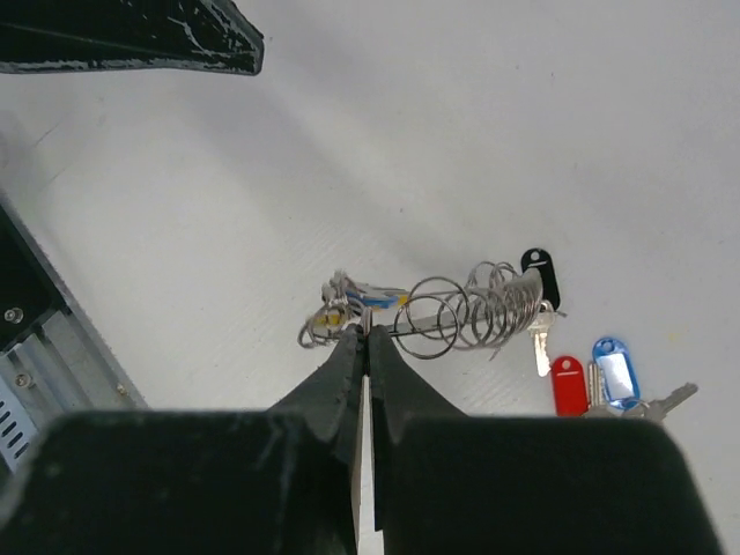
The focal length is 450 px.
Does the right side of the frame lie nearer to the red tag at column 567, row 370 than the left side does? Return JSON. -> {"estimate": "yes"}
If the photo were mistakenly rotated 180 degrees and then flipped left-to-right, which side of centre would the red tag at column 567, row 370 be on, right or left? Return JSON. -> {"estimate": "right"}
